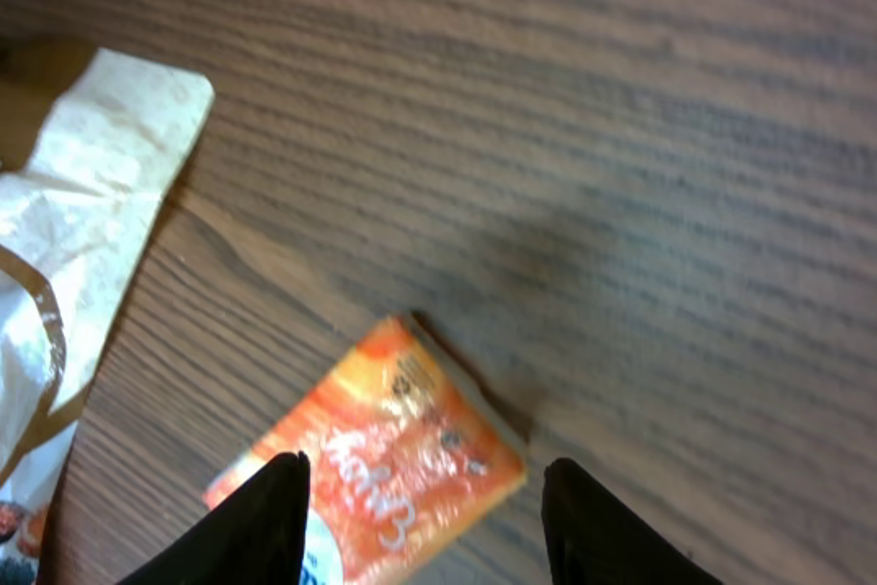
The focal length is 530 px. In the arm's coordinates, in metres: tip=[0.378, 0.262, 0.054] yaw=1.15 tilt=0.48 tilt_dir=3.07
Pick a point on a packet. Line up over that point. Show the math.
Packet: pixel (410, 446)
Spot straight below the gripper: (451, 440)
Gap right in the picture ≈ -0.010 m
Gap up in the picture ≈ -0.002 m
Picture right, in the arm's axes = (cos(yaw), sin(yaw)) = (cos(1.15), sin(1.15)) = (0.408, 0.913)
Picture up, in the arm's axes = (-sin(yaw), cos(yaw)) = (-0.913, 0.408)
Move = gap right × picture right + gap up × picture up = -0.010 × (0.408, 0.913) + (-0.002) × (-0.913, 0.408) = (-0.002, -0.010) m
New position = tip + move = (0.378, 0.262) + (-0.002, -0.010) = (0.376, 0.252) m
Length of the move = √((-0.002)² + (-0.010)²) = 0.010 m
Lined up before the move (within 0.02 m)? 0.010 < 0.02, so yes
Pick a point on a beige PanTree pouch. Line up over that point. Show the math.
Beige PanTree pouch: pixel (59, 121)
Spot straight below the gripper: (451, 440)
Gap right in the picture ≈ -0.126 m
Gap up in the picture ≈ 0.087 m
Picture right, in the arm's axes = (cos(yaw), sin(yaw)) = (cos(1.15), sin(1.15)) = (0.408, 0.913)
Picture up, in the arm's axes = (-sin(yaw), cos(yaw)) = (-0.913, 0.408)
Move = gap right × picture right + gap up × picture up = -0.126 × (0.408, 0.913) + 0.087 × (-0.913, 0.408) = (-0.131, -0.080) m
New position = tip + move = (0.378, 0.262) + (-0.131, -0.080) = (0.247, 0.182) m
Length of the move = √((-0.131)² + (-0.080)²) = 0.153 m
Lined up before the move (within 0.02 m)? 0.153 ≥ 0.02, so no
